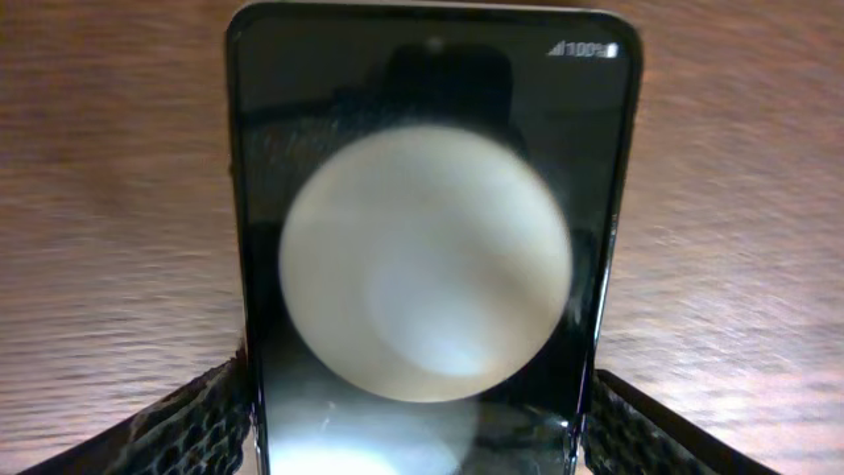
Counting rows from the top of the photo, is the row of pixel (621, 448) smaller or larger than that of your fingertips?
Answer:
Larger
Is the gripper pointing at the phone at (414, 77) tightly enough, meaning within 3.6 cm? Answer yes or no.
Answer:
No
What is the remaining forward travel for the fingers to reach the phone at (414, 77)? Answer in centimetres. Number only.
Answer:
1.4
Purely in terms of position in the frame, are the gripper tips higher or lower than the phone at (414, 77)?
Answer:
Lower
